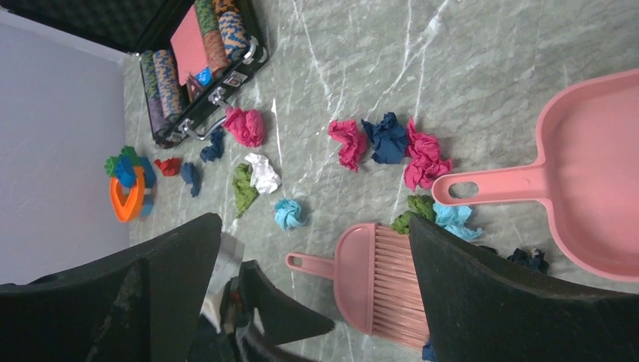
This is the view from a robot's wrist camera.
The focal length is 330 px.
So that the arms' paths don't cross, which object should the left-hand arm in the image handle, the pink dustpan at (579, 179) or the pink brush at (369, 271)? Format: JSON
Answer: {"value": "the pink brush"}
Which way should the pink dustpan at (579, 179) be pushed to move it toward the nearest side edge of the photo, right or left? Format: JSON
Answer: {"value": "right"}
